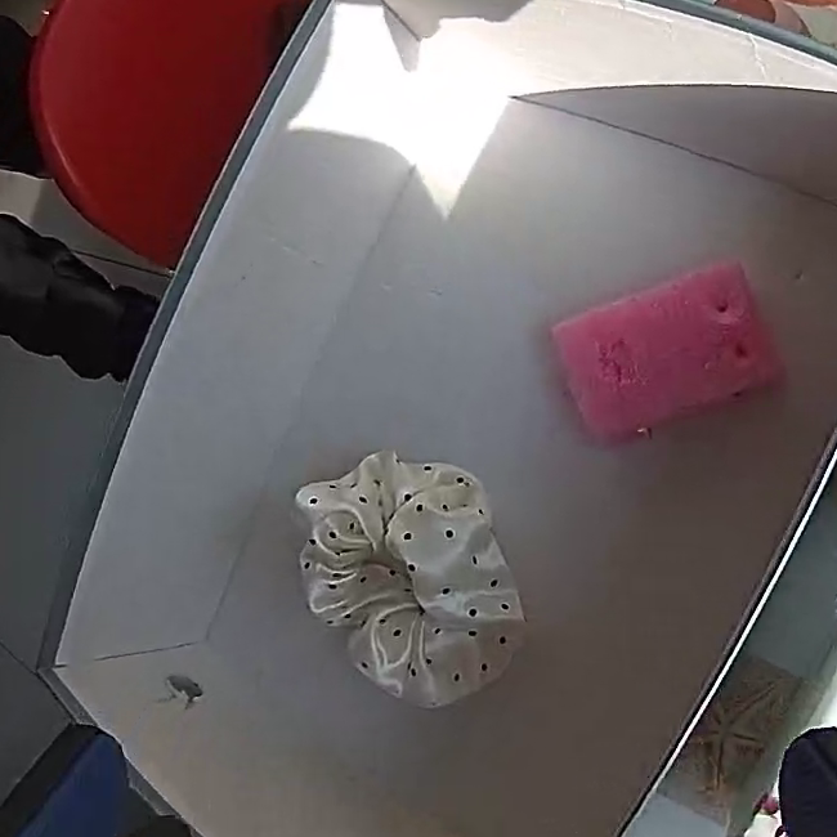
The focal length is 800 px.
Does the pink sponge have a width larger than 7.1 centimetres?
a: No b: Yes
a

To reach the pink sponge, which way would the white open box at (238, 347) need to slide across the image, right or left?
a: right b: left
a

